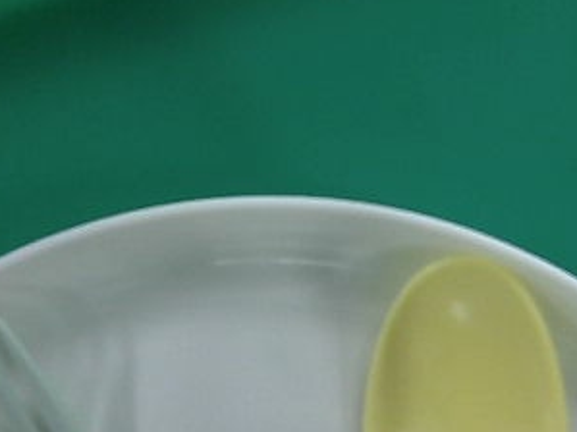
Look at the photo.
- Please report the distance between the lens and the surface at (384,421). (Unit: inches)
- 5.9 in
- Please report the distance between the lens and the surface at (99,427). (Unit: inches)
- 6.1 in
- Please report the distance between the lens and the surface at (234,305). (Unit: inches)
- 6.1 in
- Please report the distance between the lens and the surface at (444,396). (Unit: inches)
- 5.8 in
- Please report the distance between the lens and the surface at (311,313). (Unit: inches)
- 6.1 in
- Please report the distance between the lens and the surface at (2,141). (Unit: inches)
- 6.3 in
